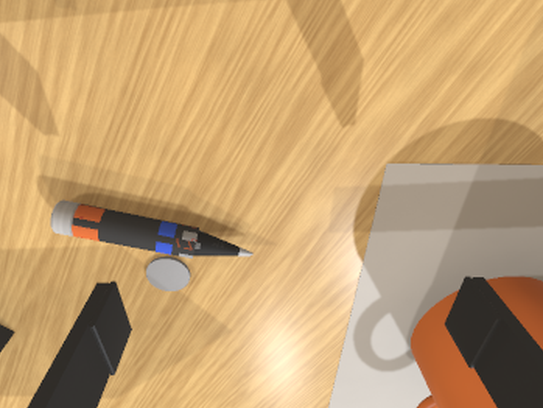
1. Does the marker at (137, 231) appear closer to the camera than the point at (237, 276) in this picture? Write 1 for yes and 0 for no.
1
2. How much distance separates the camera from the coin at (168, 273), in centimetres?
The depth is 16.9 centimetres.
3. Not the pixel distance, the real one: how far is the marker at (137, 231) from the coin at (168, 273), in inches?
Estimated: 1.4 inches.
